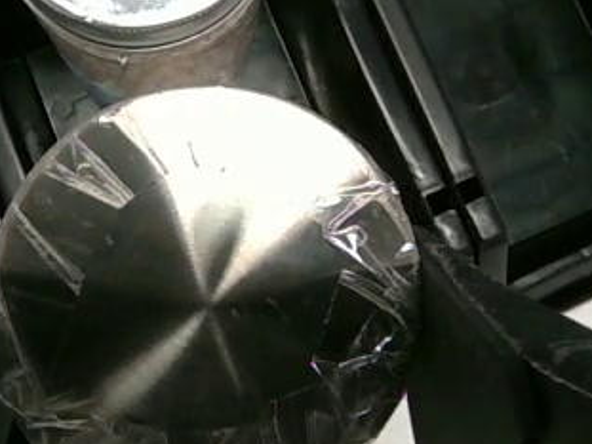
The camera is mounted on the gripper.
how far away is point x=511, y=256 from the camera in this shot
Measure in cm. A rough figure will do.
Around 29 cm.
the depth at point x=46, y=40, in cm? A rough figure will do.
Looks like 25 cm.
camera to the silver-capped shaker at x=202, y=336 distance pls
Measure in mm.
It's about 111 mm away.
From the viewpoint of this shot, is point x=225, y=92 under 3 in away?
No
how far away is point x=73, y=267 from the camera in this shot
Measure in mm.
It's about 111 mm away.
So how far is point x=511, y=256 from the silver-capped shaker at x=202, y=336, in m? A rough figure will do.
approx 0.20 m
